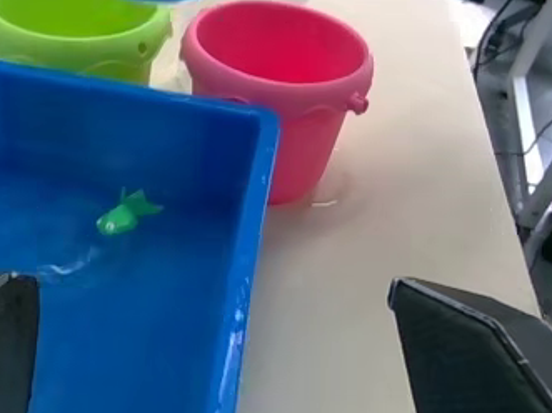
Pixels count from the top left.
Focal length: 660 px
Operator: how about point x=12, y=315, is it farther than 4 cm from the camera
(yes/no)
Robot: yes
